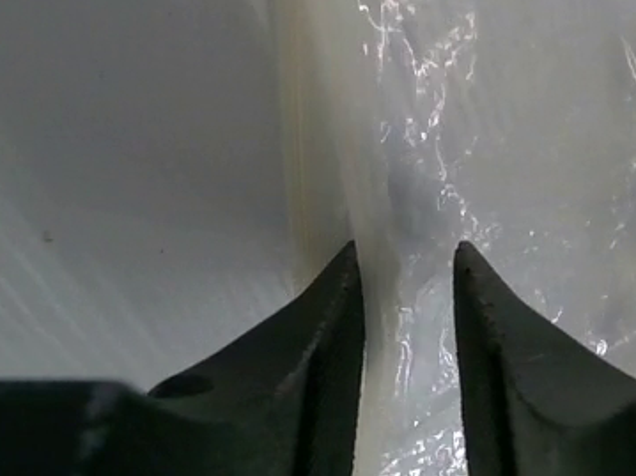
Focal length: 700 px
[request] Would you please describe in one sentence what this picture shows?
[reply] Two dark gripper fingers reach towards a pale surface and a shiny, crinkled, translucent plastic-like sheet with a smooth yellowish edge.
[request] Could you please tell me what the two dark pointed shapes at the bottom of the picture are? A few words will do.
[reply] The gripper's fingers
[request] is point (140,418) closer than 7 centimetres to the camera
True or false?
[reply] true
[request] Please report the distance between the lens and the point at (305,52). Measure in centimetres. Roughly is fine. Use a full sentence.
[reply] Relative to the camera, the point at (305,52) sits at a depth of 14 centimetres.
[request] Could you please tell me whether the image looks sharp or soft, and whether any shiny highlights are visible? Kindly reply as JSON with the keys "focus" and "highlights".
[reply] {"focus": "soft", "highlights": true}
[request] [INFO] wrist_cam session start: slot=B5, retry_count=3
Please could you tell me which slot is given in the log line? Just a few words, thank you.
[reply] Slot B5
